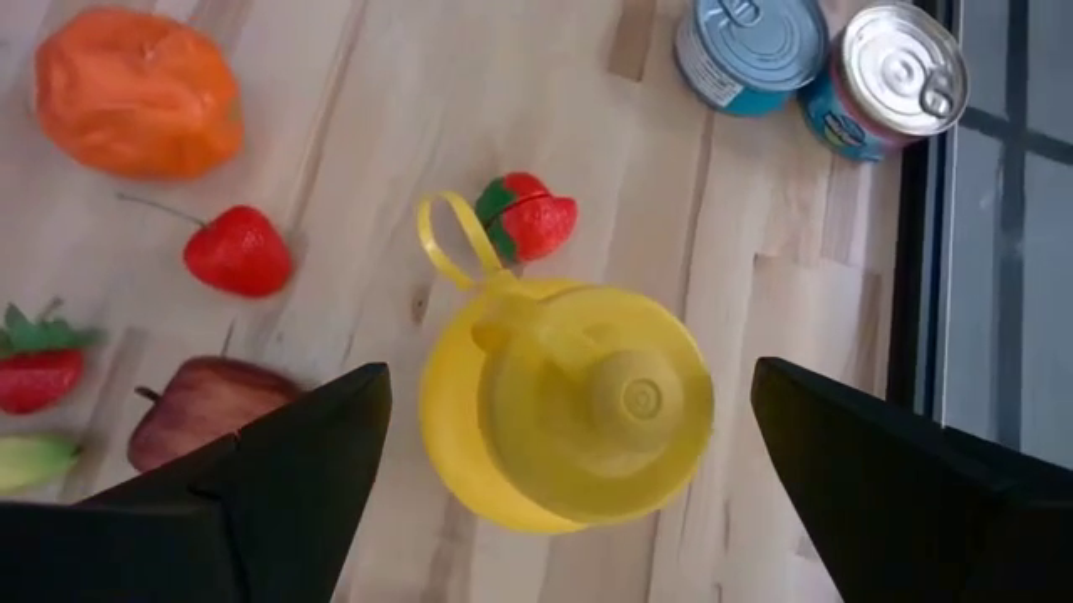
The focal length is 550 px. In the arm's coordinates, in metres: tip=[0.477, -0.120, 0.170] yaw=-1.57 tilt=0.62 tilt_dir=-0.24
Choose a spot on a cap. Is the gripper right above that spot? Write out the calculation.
Cap: pixel (621, 394)
Going straight down, the gripper lands at: (587, 391)
Offset right in the picture ≈ 0.000 m
Offset up in the picture ≈ -0.002 m
Picture right, in the arm's axes = (cos(yaw), sin(yaw)) = (cos(-1.57), sin(-1.57)) = (0.001, -1.000)
Picture up, in the arm's axes = (-sin(yaw), cos(yaw)) = (1.000, 0.001)
Move = offset right * picture right + offset up * picture up = 0.000 * (0.001, -1.000) + (-0.002) * (1.000, 0.001) = (-0.002, 0.000) m
Goal = tip + move = (0.477, -0.120) + (-0.002, 0.000) = (0.475, -0.120) m
Distance to move = sqrt((-0.002)^2 + 0.000^2) = 0.002 m
Lined up (within 0.02 m)? 0.002 < 0.02, so yes
